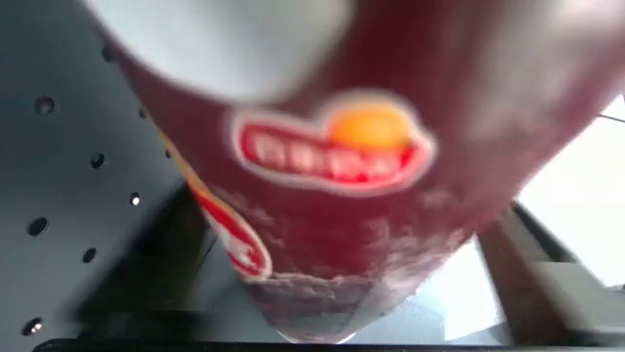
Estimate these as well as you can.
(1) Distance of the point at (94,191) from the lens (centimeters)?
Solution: About 10.0 cm
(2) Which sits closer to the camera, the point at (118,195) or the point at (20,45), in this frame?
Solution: The point at (20,45)
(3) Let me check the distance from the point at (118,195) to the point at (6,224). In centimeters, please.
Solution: About 3.3 cm
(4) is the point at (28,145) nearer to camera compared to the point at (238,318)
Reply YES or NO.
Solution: YES
